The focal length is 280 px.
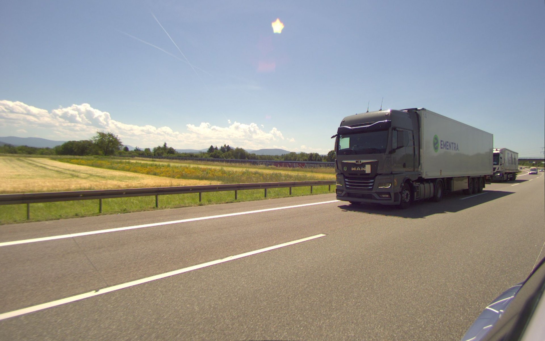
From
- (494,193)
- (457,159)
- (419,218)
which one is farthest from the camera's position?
(494,193)

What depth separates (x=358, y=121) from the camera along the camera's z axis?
450 inches

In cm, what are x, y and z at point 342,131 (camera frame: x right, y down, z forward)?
(312, -145, 1190)

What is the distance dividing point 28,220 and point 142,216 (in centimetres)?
305

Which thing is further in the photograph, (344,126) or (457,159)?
(457,159)

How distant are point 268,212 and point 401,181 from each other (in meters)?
5.09

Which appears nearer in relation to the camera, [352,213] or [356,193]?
[352,213]

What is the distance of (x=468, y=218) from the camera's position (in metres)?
8.32

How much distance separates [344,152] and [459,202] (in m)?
5.54

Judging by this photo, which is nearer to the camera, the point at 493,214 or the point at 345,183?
the point at 493,214

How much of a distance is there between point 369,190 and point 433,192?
12.9ft

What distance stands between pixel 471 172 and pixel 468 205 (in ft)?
22.0

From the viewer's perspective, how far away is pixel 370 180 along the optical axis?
1084cm

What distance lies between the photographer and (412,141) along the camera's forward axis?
11123 mm

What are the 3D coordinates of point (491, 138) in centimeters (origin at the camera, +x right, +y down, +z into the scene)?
(1548, -193, 1960)

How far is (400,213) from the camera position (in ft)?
30.8

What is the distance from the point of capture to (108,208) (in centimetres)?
1167

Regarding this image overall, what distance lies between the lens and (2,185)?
55.5ft

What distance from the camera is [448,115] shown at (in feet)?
44.7

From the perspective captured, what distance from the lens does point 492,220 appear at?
8.08m

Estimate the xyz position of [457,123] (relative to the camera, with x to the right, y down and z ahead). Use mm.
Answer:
(9717, -2170, 14537)

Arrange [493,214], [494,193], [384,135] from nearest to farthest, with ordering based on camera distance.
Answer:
[493,214]
[384,135]
[494,193]

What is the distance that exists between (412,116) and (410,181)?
98.7 inches
